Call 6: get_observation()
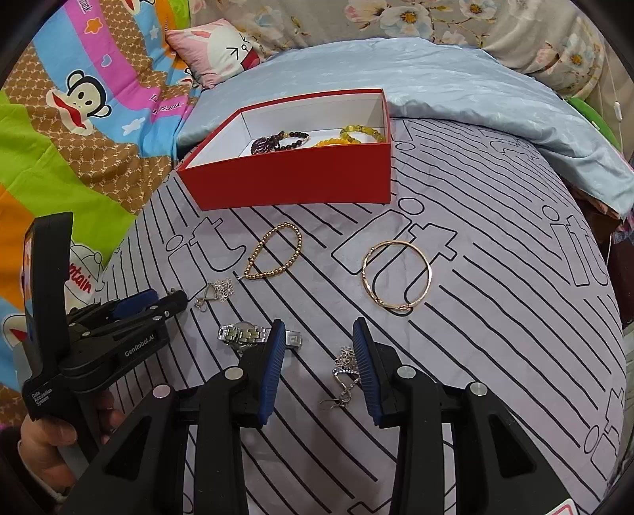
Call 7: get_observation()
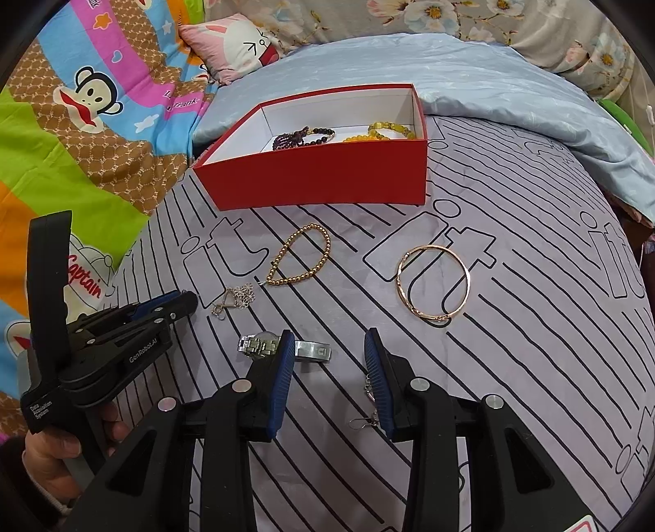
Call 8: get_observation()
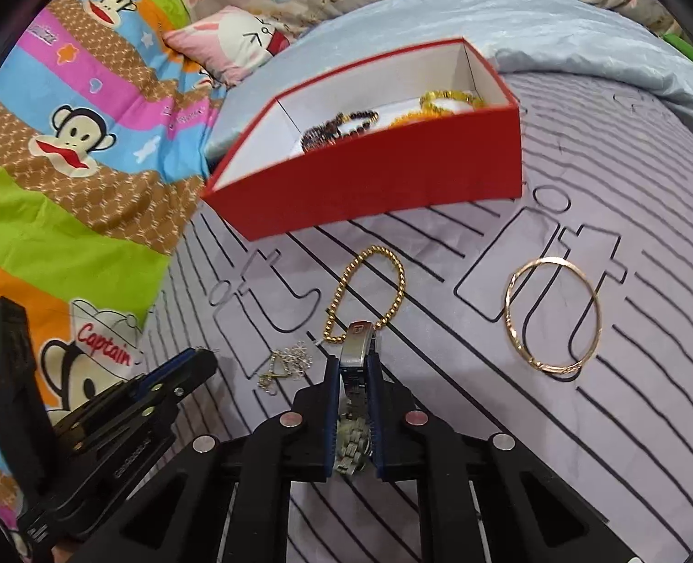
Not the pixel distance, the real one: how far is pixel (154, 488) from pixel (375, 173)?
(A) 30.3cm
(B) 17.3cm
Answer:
(B)
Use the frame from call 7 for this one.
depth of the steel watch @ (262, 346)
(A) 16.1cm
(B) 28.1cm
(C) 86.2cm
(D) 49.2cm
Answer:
(A)
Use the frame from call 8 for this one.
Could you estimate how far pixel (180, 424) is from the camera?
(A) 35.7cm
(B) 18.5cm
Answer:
(B)
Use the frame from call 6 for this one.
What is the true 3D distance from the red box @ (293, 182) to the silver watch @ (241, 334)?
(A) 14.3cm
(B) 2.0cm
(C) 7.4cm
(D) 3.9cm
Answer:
(A)
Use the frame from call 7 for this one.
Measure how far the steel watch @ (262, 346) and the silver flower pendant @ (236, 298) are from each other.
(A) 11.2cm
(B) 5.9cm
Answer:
(B)
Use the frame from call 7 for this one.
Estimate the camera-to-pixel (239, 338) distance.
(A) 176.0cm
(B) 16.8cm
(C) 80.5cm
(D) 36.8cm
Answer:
(B)
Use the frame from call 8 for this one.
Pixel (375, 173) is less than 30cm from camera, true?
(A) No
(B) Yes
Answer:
(B)
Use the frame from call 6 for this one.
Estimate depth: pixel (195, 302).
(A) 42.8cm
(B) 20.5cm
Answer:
(B)
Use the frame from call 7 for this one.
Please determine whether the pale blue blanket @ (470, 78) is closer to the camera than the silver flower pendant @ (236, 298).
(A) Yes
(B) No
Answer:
(B)
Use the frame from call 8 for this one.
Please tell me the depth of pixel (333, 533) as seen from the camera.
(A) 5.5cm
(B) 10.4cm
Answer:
(B)
